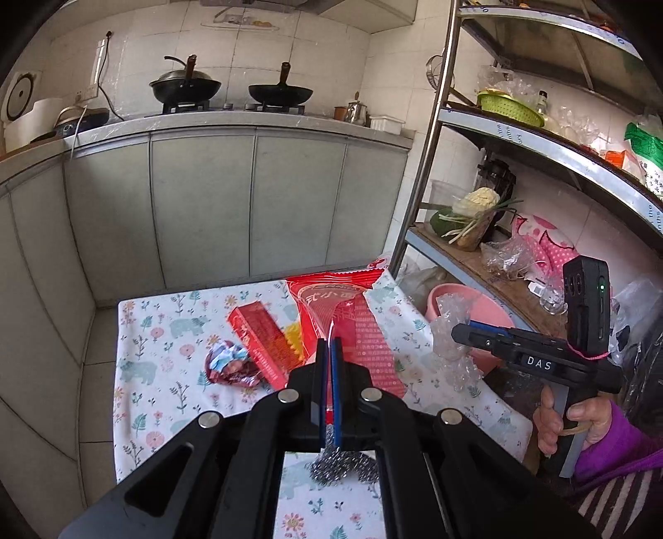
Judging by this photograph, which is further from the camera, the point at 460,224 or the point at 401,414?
the point at 460,224

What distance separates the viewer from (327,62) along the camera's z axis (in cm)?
113.6

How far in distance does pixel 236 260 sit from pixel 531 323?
1079 millimetres

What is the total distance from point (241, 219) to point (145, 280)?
0.495 m

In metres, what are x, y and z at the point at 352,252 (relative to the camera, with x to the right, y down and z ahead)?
(0.127, -0.161, 1.377)

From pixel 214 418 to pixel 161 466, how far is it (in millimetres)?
25

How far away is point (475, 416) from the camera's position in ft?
0.914

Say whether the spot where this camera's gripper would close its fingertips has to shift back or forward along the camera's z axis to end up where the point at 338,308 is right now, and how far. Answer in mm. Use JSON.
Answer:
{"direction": "forward", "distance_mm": 28}

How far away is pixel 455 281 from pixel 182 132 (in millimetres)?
1065

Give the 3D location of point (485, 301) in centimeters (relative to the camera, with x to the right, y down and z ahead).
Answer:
(37.6, 4.6, 53.5)

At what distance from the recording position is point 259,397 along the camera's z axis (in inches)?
10.72

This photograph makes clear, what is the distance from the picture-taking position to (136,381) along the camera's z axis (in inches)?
9.31

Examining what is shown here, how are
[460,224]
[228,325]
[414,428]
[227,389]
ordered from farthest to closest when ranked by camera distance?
1. [460,224]
2. [228,325]
3. [227,389]
4. [414,428]

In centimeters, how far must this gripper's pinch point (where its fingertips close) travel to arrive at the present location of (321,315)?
2.7

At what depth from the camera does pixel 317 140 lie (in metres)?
0.918

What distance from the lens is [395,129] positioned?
39.53 inches

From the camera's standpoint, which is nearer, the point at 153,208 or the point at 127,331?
the point at 127,331

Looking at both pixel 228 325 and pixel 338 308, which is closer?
pixel 338 308

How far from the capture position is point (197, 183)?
31.21 inches

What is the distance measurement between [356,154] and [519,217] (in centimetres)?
72.8

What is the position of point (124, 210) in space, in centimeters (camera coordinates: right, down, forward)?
(-74.7, -26.3, 68.5)

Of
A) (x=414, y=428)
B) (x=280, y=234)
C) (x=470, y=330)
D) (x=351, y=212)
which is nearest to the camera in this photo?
(x=414, y=428)

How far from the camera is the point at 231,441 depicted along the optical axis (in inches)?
2.44

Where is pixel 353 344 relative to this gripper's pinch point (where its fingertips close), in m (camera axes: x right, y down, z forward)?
(0.014, 0.002, 0.015)

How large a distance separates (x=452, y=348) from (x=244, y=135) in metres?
0.914

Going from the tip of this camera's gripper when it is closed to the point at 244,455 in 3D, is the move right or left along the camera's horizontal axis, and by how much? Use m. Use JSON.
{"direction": "left", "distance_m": 0.021}

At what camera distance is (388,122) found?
97.2 centimetres
